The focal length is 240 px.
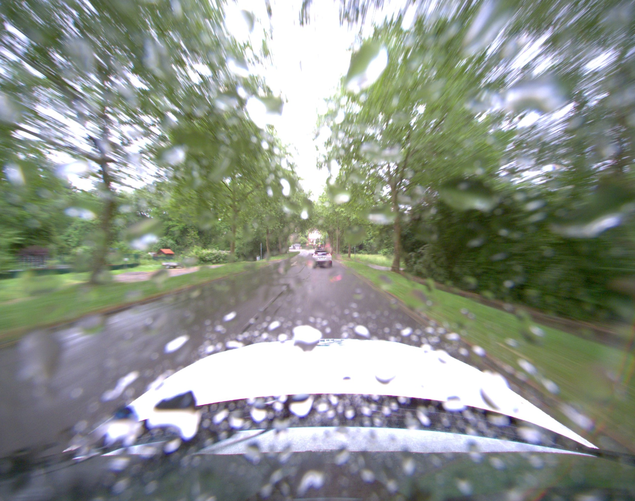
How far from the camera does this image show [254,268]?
19138 mm

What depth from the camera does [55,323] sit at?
192 inches

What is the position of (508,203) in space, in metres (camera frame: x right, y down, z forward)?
(10.13, -2.43, 12.87)

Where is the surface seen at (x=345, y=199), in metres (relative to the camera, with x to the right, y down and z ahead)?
(2.07, -4.26, 20.71)

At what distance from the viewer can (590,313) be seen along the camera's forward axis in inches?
369

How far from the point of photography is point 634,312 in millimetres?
8198

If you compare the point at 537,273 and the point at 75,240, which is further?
the point at 75,240

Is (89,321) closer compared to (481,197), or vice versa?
(89,321)

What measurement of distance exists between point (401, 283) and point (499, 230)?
7.98m

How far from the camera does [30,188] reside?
1238 centimetres

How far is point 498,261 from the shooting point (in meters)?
13.1

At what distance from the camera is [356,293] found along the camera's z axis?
26.6 feet

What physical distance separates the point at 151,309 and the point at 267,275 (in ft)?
22.6

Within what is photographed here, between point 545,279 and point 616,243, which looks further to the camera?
point 545,279

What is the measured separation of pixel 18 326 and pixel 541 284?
54.7 ft

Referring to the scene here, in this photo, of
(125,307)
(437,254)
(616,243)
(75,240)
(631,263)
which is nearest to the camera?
(125,307)

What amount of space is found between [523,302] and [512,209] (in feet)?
15.7

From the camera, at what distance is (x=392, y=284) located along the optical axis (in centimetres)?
936

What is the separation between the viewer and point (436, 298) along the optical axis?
6634 mm

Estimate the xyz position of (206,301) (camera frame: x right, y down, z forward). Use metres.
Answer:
(-3.48, 1.55, 7.18)

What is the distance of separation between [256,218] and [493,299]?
3849cm

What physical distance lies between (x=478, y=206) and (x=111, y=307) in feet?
54.3

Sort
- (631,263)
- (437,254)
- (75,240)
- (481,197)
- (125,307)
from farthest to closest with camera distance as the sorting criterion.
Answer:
(75,240)
(437,254)
(481,197)
(631,263)
(125,307)
